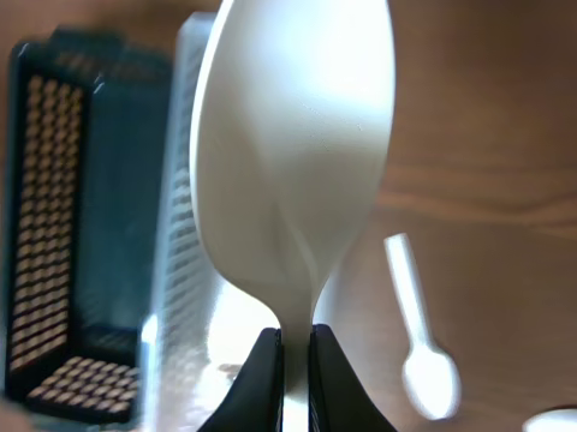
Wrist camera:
The point at column 558, row 371 has a depth from the camera of 34.8 centimetres.
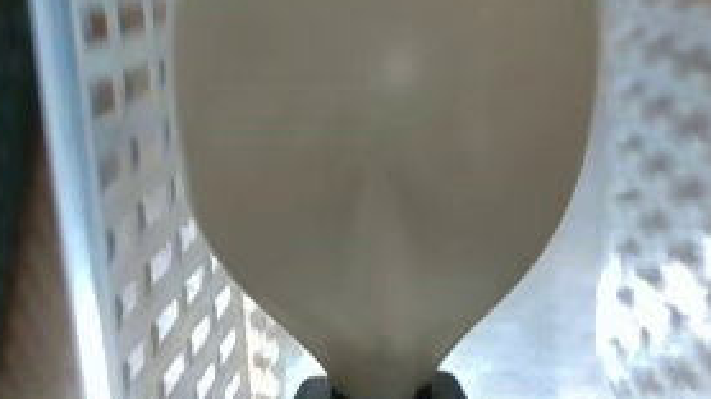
The point at column 21, row 372 has a depth from the camera of 26.5 centimetres.
